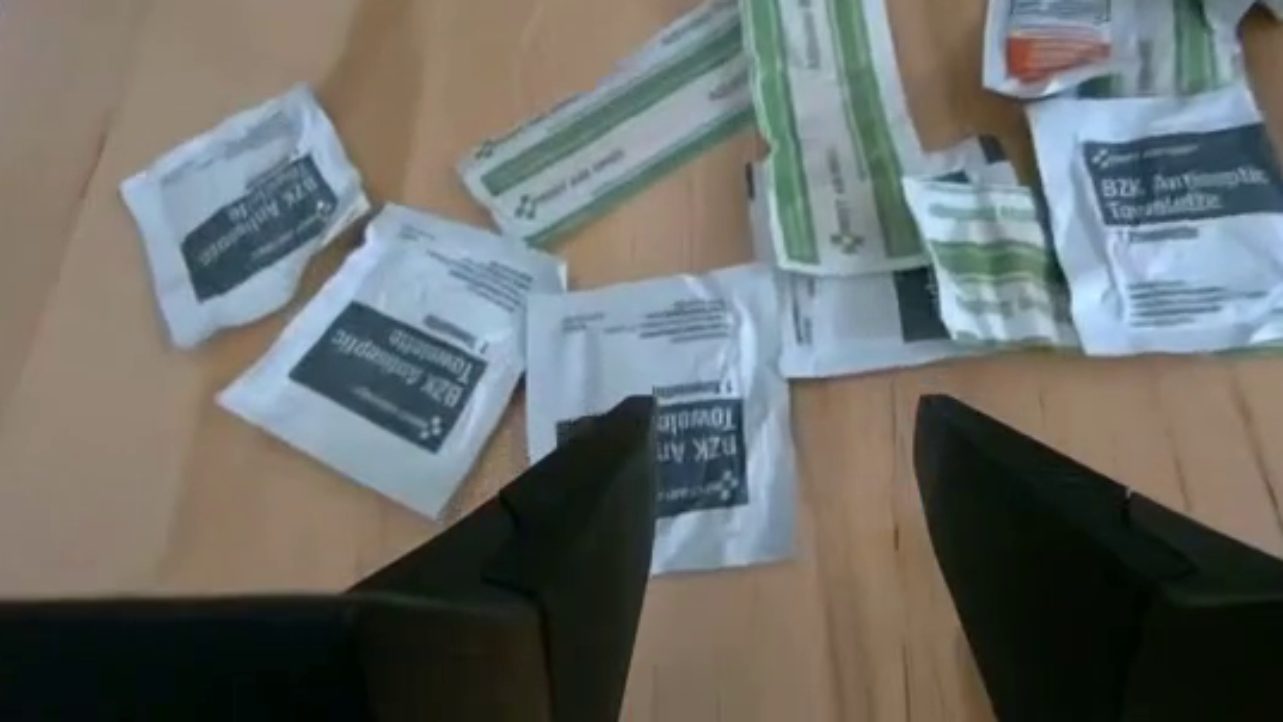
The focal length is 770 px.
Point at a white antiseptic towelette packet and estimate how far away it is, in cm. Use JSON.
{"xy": [670, 338], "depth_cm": 15.3}
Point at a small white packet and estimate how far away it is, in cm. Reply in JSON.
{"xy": [244, 199], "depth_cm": 18.0}
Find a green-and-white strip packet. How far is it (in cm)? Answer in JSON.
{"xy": [557, 170], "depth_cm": 17.5}
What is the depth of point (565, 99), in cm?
18.5
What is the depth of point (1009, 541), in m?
0.08
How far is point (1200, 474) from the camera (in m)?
0.13
